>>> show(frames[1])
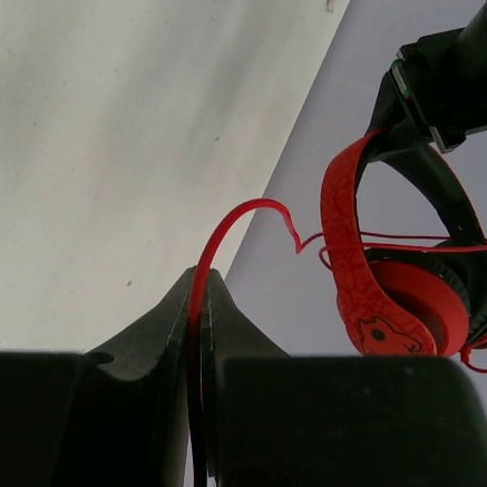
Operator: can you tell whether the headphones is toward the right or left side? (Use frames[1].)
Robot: right
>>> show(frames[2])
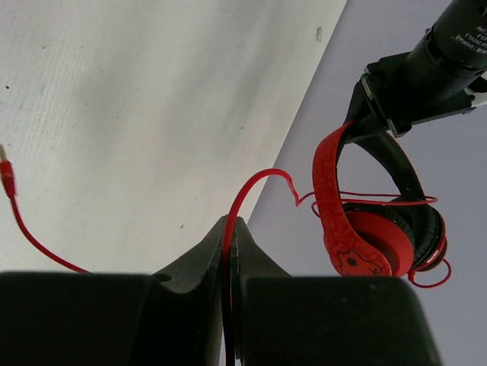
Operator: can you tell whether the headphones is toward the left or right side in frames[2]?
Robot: right
